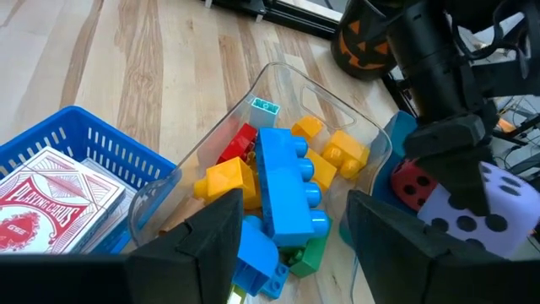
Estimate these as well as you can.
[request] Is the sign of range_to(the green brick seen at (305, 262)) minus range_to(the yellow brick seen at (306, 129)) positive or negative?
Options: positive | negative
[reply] negative
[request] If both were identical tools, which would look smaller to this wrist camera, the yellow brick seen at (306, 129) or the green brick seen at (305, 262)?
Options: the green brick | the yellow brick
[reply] the yellow brick
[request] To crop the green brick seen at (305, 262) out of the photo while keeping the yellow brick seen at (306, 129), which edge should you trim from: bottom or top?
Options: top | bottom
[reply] bottom
